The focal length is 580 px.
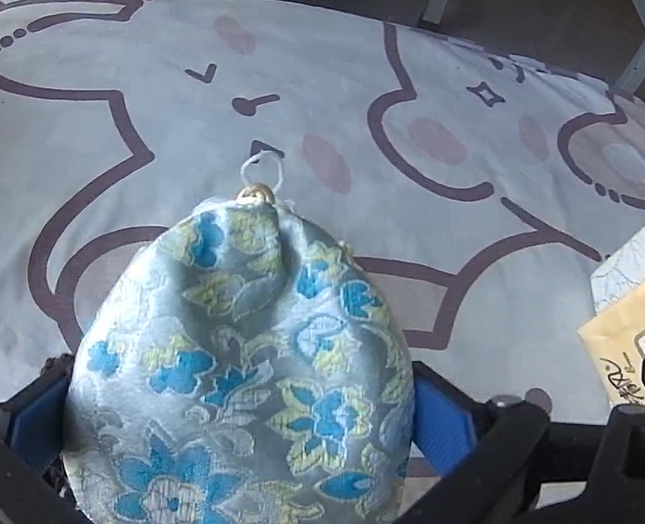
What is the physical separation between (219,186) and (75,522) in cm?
31.0

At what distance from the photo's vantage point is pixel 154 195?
13.63 inches

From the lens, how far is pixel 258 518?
0.379 feet

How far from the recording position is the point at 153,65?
0.404m

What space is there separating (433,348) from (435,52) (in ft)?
0.884

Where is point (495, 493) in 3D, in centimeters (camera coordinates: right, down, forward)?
(2.5, 3.2, 7.4)

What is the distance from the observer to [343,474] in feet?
0.390

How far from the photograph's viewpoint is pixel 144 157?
0.359 m

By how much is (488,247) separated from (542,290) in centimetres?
4.8

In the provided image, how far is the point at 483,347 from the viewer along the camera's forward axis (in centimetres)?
34.3

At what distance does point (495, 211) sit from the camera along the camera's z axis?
403 mm

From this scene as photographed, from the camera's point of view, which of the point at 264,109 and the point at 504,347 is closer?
the point at 504,347

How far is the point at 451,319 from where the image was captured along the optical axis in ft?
1.141

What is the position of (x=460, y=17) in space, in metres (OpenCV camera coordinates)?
(0.230, -0.383, 0.847)

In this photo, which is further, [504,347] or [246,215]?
[504,347]

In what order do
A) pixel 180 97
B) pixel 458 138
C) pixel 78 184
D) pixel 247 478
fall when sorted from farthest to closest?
pixel 458 138
pixel 180 97
pixel 78 184
pixel 247 478

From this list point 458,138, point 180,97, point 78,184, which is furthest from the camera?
point 458,138

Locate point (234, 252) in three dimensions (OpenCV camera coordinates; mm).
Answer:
(-20, -2, 131)

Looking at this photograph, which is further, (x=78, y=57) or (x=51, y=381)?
(x=78, y=57)

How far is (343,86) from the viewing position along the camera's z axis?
434 millimetres

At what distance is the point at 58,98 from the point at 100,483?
0.337m

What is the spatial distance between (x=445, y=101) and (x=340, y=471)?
0.389m

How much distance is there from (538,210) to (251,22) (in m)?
0.272
